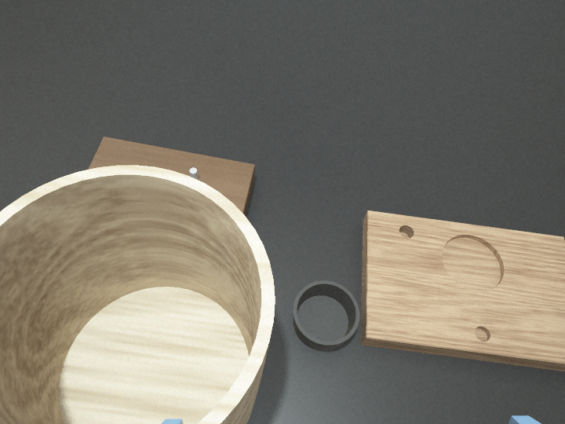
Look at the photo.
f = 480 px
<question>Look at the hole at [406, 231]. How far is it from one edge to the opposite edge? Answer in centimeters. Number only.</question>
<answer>0.9</answer>
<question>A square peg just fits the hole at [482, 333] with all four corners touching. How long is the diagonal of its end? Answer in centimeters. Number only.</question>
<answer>0.8</answer>
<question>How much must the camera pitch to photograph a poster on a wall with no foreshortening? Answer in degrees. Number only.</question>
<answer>58</answer>
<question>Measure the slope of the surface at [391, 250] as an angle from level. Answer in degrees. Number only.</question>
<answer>0</answer>
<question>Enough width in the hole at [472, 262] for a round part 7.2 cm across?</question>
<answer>No.</answer>
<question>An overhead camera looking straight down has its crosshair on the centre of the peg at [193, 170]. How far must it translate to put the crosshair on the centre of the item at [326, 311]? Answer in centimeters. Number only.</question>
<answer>10.7</answer>
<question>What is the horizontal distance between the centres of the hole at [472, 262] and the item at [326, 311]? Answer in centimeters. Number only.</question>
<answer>9.1</answer>
